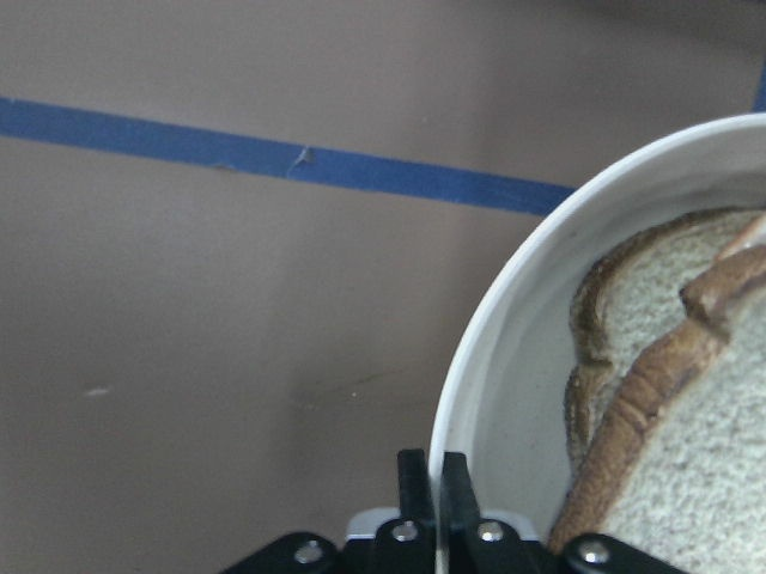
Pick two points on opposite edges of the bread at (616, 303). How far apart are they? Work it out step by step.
Physical size ≈ 2.5 cm
Opposite edges: (584, 280), (660, 335)
Size in the image = √((660 - 584)² + (335 - 280)²) = 94 px
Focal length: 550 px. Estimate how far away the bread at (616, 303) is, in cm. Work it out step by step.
Depth = focal length × physical size / size in the image = 550 × 2.5 / 94 = 14.6 cm
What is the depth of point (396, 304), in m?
0.166
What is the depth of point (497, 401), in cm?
15.9
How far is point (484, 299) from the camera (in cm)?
15.4
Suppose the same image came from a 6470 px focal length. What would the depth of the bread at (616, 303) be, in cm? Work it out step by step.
Depth = focal length × physical size / size in the image = 6470 × 2.5 / 94 = 172.1 cm
